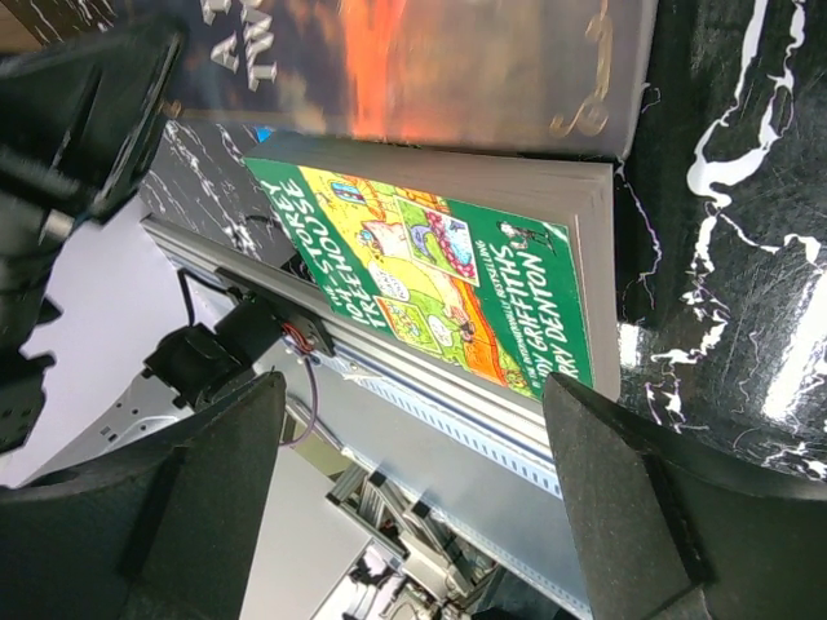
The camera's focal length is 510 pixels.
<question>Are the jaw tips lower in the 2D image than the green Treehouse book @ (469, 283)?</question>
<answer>Yep.</answer>
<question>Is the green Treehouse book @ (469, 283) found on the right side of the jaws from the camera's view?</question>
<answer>yep</answer>
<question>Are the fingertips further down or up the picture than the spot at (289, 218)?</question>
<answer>In the picture, the fingertips appear further down.</answer>
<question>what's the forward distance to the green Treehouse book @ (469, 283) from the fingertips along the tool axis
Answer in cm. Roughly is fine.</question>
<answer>7 cm ahead.</answer>
